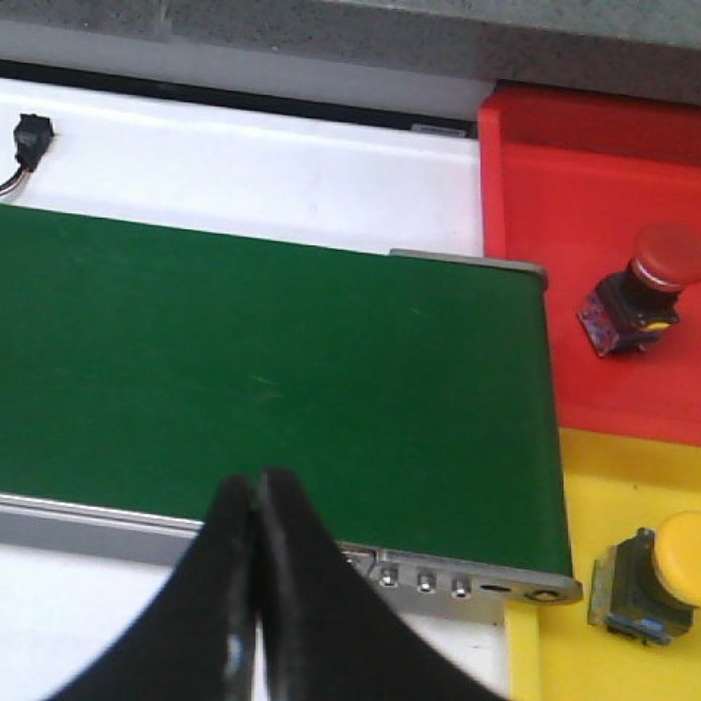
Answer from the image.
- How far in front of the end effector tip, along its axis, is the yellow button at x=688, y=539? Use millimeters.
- approximately 135 mm
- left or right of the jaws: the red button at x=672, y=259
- right
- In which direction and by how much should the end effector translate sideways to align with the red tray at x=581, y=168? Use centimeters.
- right 22.0 cm
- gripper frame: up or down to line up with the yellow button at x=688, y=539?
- down
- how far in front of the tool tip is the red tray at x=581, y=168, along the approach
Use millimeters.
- approximately 390 mm
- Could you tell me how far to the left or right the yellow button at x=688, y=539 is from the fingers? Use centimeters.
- right 16.9 cm
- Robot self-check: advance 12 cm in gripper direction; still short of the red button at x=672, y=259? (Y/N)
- Y
